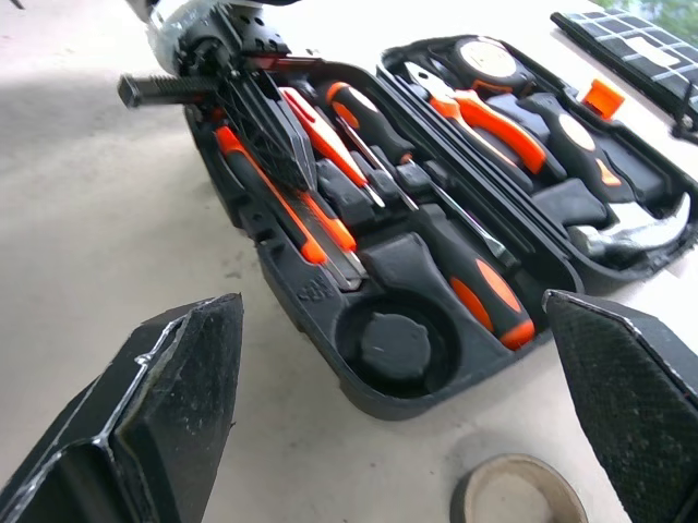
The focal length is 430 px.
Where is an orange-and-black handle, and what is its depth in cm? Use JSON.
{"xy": [478, 286], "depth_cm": 22.1}
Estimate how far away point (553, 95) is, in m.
0.327
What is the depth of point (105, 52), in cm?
34.1
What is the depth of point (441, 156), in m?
0.276
